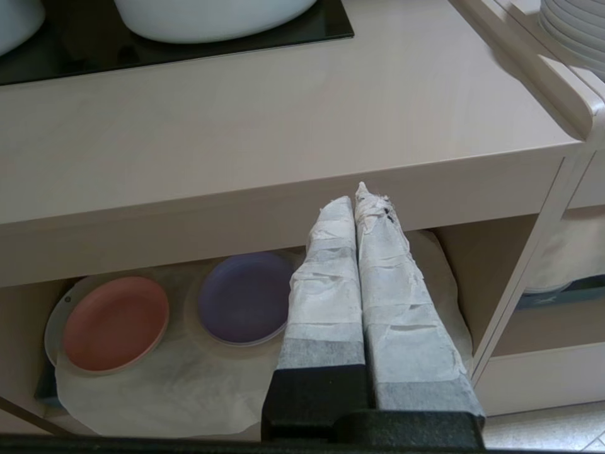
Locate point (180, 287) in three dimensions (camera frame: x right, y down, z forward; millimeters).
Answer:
(-236, 118, 792)

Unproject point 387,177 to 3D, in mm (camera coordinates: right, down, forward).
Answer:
(73, -43, 347)

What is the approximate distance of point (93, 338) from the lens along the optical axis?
2.457 ft

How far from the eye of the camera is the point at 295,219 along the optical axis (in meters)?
0.373

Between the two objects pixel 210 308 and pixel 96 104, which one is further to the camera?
pixel 210 308

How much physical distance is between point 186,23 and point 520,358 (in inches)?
29.87

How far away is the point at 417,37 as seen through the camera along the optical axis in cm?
49.6

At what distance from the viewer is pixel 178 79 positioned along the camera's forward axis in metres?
0.496

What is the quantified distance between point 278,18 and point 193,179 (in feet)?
1.012

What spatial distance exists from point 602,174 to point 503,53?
0.171 metres

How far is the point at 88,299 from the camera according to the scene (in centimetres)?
78.6

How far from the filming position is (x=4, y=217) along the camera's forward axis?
1.190 ft

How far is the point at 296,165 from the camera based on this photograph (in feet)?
1.182

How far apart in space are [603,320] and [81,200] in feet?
2.817

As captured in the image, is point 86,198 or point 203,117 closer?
point 86,198

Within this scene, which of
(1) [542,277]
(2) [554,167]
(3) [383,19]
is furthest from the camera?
(1) [542,277]

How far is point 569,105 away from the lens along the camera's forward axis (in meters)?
0.352
